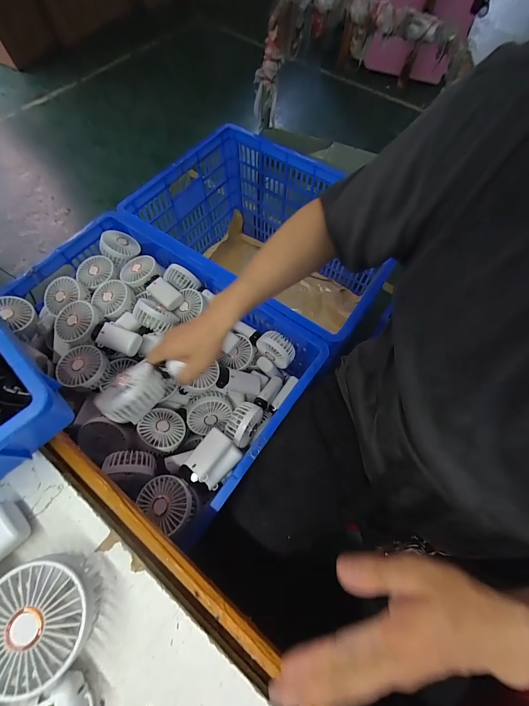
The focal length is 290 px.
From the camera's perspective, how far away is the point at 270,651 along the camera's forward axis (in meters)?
0.278

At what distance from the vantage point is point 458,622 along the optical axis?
0.204 meters

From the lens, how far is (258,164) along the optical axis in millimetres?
1002

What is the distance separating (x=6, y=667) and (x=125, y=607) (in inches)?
3.31

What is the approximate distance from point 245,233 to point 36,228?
1.203 metres

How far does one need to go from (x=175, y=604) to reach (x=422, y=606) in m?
0.210

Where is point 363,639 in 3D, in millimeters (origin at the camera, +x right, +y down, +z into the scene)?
(68, 198, 202)

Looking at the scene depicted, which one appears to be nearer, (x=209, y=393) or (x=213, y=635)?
(x=213, y=635)

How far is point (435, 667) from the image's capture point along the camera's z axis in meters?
0.200

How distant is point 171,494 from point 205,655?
23.1cm

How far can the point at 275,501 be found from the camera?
0.470 m

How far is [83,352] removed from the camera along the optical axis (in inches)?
22.82

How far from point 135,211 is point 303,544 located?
856 mm

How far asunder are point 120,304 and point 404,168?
0.571 m

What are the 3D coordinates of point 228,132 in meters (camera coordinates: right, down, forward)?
(-0.110, -0.680, 0.905)

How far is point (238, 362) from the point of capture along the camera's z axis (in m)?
0.646

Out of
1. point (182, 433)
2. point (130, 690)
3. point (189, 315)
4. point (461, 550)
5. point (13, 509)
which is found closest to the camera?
point (130, 690)

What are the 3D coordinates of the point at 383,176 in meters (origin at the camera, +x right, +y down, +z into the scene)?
(0.107, -0.160, 0.266)

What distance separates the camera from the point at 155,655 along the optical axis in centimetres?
25.5

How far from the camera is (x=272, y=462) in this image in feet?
1.575

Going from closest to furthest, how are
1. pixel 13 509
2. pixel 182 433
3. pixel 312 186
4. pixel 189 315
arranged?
1. pixel 13 509
2. pixel 182 433
3. pixel 189 315
4. pixel 312 186

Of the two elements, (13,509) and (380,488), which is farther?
(380,488)

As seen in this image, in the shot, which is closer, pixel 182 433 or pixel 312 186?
pixel 182 433
